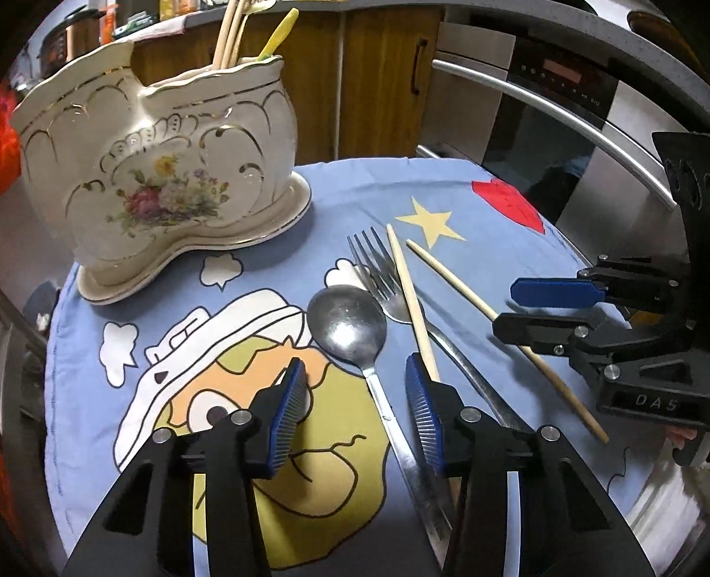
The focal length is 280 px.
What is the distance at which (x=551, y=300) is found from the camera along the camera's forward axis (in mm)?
128

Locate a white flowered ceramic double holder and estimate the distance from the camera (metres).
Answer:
[167, 168], 0.103 metres

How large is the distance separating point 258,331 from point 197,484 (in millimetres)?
86

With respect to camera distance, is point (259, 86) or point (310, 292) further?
point (310, 292)

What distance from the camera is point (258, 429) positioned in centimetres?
7.2

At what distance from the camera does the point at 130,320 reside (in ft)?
0.435

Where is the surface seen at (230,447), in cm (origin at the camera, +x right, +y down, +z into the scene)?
(-3.4, 4.3, 6.1)

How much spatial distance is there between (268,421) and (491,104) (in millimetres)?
558

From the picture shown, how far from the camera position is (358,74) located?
694 millimetres

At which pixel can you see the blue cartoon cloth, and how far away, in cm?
(296,256), 17.6 cm

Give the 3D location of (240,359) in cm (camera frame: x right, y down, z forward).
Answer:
(-5.8, 3.6, 12.9)

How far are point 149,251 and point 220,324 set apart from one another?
2.52 inches

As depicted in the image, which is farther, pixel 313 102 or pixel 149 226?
pixel 313 102

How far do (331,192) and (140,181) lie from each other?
0.146 metres

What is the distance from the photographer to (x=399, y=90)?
1.897 feet

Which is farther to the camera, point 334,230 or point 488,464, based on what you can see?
point 334,230

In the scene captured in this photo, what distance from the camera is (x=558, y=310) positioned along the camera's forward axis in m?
0.155

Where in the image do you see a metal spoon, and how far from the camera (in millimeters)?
[348, 322], 143 millimeters

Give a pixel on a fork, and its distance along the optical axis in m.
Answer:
(380, 276), 0.167 m

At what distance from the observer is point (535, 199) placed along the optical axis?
395 millimetres

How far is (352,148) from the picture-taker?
928 mm
